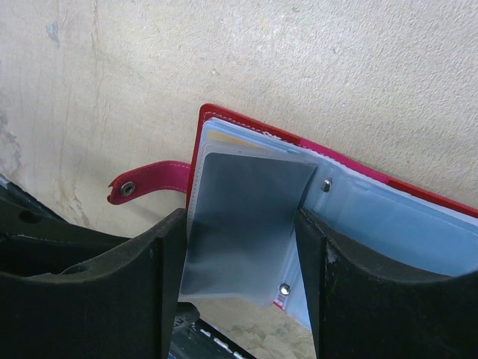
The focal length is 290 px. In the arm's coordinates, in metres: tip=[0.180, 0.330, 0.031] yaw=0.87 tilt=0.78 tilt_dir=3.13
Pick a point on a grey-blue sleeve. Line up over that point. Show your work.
Grey-blue sleeve: pixel (246, 225)
Spot straight below the gripper: (241, 214)
Offset right in the picture ≈ 0.006 m
Offset up in the picture ≈ -0.003 m
Picture right, in the arm's axes = (cos(yaw), sin(yaw)) = (cos(0.87), sin(0.87)) = (0.645, 0.764)
Picture up, in the arm's axes = (-sin(yaw), cos(yaw)) = (-0.764, 0.645)
Move = offset right × picture right + offset up × picture up = 0.006 × (0.645, 0.764) + (-0.003) × (-0.764, 0.645) = (0.006, 0.003) m
Goal = tip + move = (0.180, 0.330) + (0.006, 0.003) = (0.186, 0.333) m
Length of the move = √(0.006² + 0.003²) = 0.007 m
Already lined up (within 0.02 m)? 0.007 < 0.02, so yes
